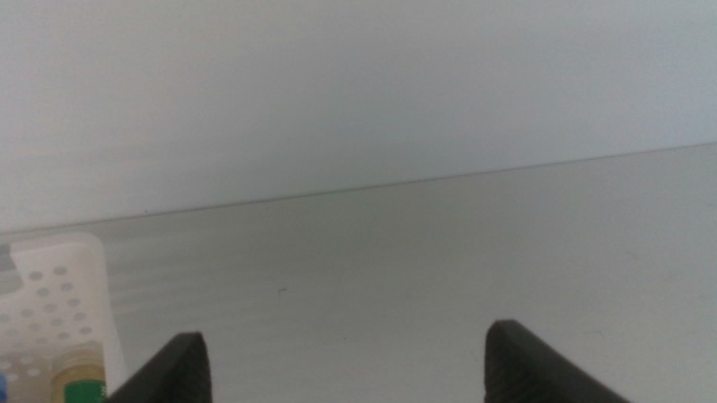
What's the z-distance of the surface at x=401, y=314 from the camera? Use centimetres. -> The depth is 54.4 centimeters.
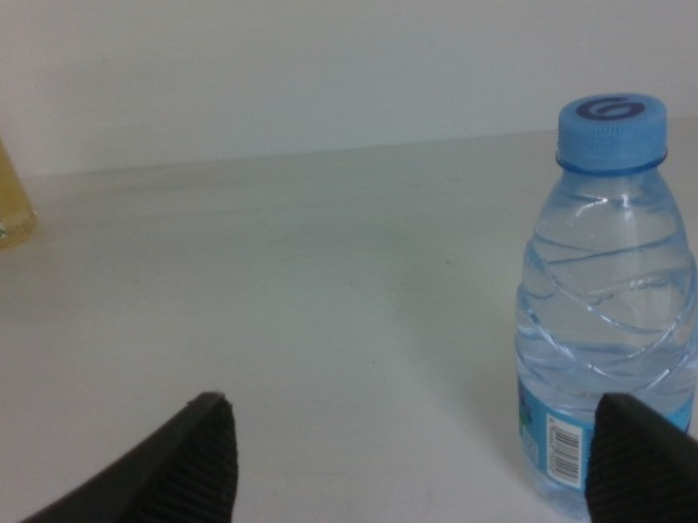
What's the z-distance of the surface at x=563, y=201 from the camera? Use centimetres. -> The depth is 20.1 centimeters.
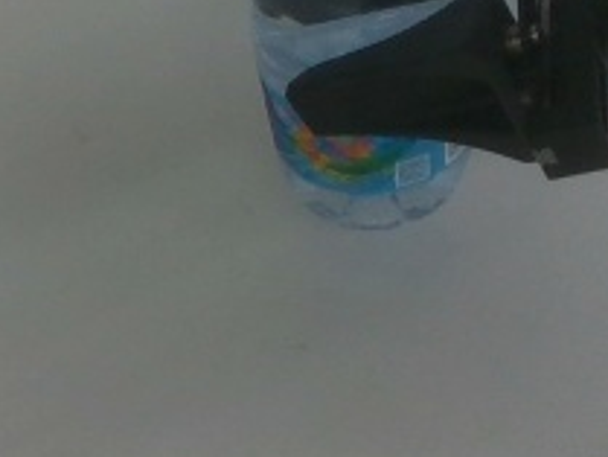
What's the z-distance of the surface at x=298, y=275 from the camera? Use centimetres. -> The depth is 46.8 centimeters.
